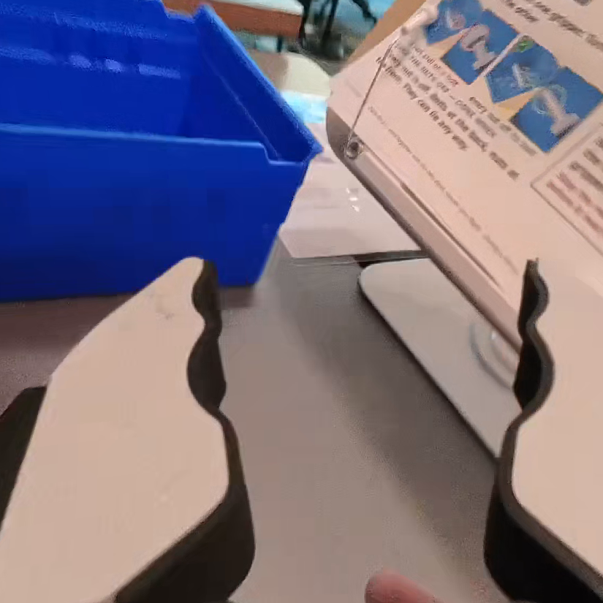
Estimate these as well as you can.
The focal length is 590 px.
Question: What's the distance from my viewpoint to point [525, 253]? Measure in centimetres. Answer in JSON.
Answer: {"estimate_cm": 24.0}

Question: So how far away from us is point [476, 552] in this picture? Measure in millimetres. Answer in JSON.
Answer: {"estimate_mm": 267}

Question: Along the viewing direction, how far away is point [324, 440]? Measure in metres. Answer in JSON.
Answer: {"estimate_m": 0.299}

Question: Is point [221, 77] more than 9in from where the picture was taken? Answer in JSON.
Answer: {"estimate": true}

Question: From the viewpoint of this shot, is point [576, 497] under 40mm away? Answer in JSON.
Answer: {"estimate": false}

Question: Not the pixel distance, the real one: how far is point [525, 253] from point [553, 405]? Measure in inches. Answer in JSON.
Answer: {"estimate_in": 6.8}

